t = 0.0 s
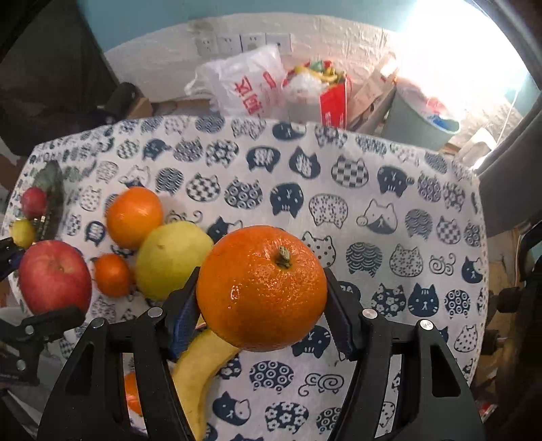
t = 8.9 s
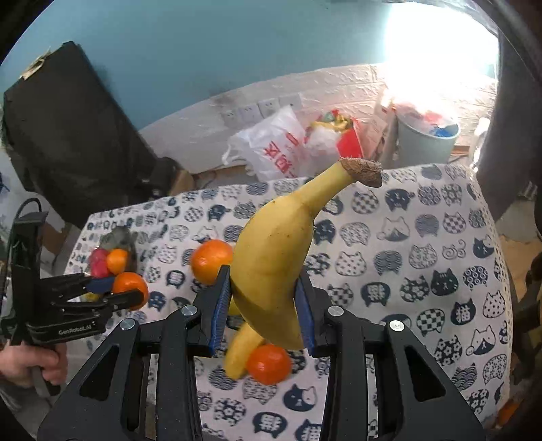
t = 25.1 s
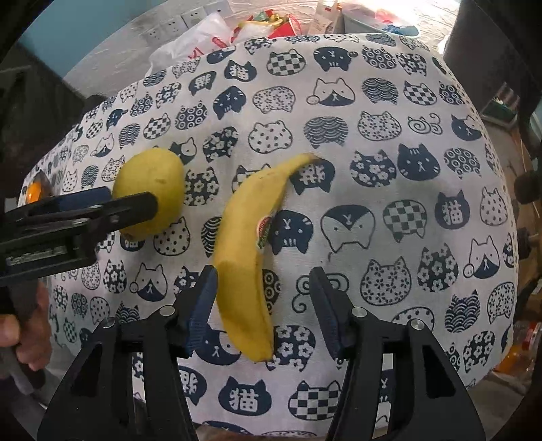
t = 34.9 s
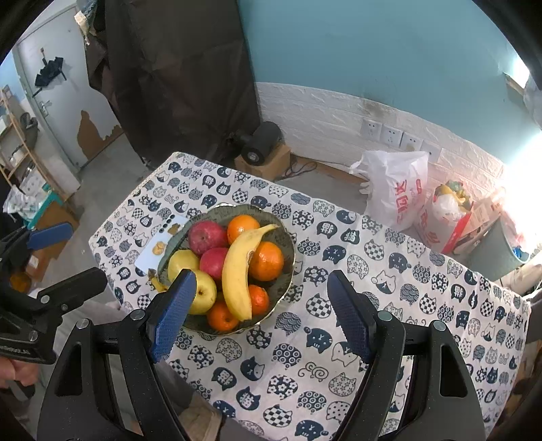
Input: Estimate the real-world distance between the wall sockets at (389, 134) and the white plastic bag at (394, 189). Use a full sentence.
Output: The actual distance between the wall sockets at (389, 134) and the white plastic bag at (394, 189) is close to 23.0 centimetres.
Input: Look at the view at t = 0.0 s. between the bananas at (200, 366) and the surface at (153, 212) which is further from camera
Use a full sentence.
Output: Given the bananas at (200, 366) and the surface at (153, 212), the farther one from the lens is the surface at (153, 212).
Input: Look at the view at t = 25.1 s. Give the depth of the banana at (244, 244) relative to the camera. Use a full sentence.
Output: Seen from the camera, the banana at (244, 244) lies at a depth of 13.6 centimetres.
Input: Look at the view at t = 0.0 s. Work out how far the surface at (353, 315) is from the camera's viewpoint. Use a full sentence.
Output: The surface at (353, 315) appears at a camera distance of 7.3 centimetres.
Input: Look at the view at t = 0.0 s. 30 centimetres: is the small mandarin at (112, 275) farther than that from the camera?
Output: No
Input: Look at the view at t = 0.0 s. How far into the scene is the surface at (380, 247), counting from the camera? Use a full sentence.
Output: The camera is separated from the surface at (380, 247) by 19.5 centimetres.
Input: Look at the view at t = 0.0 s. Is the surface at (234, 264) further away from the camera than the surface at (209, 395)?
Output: No
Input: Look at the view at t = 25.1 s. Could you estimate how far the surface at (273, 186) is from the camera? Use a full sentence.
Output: The surface at (273, 186) lies at roughly 15.1 centimetres from the camera.
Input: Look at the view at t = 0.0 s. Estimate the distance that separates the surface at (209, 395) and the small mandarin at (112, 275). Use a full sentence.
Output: A straight line from the surface at (209, 395) to the small mandarin at (112, 275) would be 15.3 centimetres long.
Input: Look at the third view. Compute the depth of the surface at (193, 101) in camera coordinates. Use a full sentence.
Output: The estimated depth of the surface at (193, 101) from the camera is 20.4 centimetres.
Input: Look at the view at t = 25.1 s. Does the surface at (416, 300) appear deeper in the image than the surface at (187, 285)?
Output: No
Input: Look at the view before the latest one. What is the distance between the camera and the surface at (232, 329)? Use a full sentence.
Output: The surface at (232, 329) has a depth from the camera of 12.8 centimetres.
